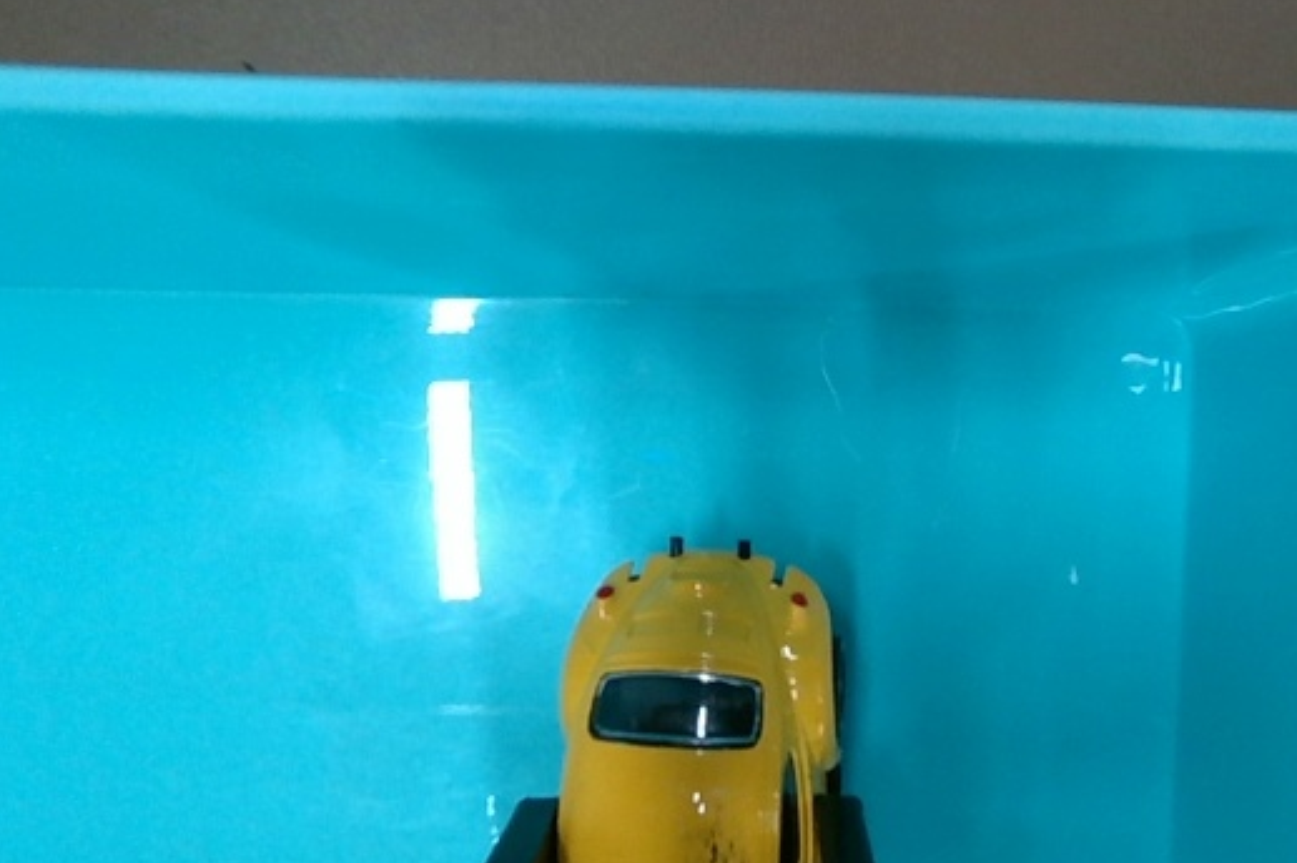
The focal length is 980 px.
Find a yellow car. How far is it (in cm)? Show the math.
Position in the image: (698, 683)
Opposite edges: (560, 806), (811, 806)
Apparent size = 811 - 560 = 251 px
Physical size: about 3.7 cm
Depth = focal length * physical size / apparent size = 980 * 3.7 / 251 = 14.4 cm
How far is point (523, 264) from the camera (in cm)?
16.9
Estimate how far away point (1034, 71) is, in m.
0.21
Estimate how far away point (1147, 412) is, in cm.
20.9
